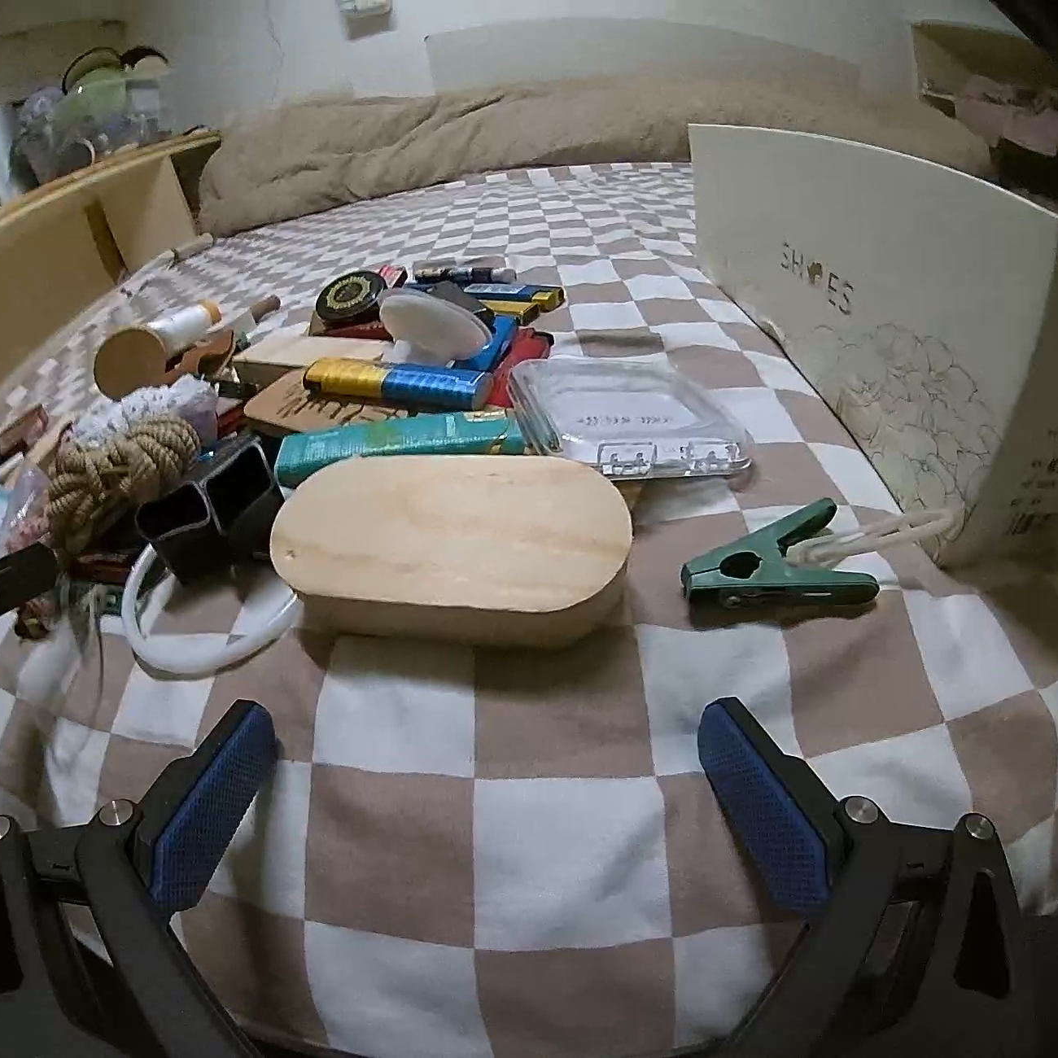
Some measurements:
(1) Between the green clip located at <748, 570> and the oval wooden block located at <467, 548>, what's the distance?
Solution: approx. 7.0 centimetres
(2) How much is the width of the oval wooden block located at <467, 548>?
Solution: approx. 4.6 centimetres
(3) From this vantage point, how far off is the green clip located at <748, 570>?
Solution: approx. 11.5 centimetres
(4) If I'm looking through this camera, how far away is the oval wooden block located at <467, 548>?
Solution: approx. 11.2 centimetres
